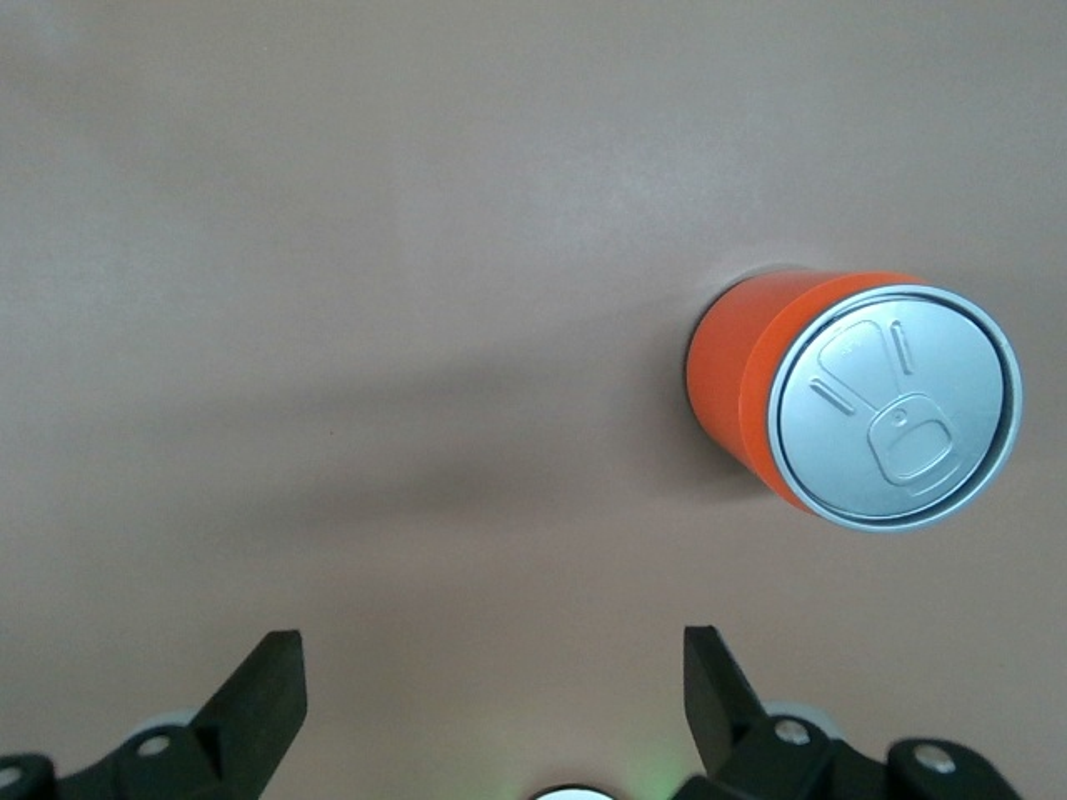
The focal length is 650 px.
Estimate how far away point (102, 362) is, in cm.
61.9
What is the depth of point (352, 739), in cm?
70.2
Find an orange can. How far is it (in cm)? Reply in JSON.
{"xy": [864, 390], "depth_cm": 41.2}
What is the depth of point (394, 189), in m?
0.58
